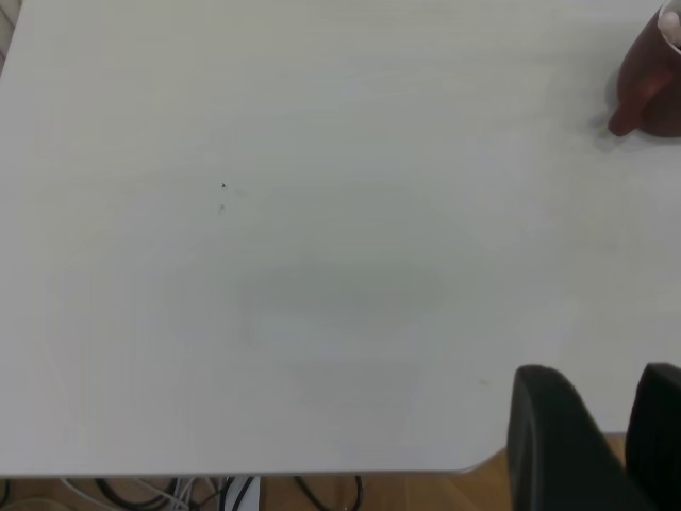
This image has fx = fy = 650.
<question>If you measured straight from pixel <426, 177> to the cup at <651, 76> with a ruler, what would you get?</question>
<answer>18 centimeters</answer>
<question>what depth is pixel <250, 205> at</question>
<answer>54 centimeters</answer>
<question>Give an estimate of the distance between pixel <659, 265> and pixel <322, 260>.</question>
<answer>26 centimeters</answer>
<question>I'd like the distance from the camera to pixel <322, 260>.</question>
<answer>52 centimeters</answer>
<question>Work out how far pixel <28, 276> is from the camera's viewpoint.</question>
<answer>52 centimeters</answer>
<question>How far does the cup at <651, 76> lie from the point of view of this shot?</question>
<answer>50 centimeters</answer>
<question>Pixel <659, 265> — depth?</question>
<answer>51 centimeters</answer>
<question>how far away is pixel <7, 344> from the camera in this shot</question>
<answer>49 centimeters</answer>
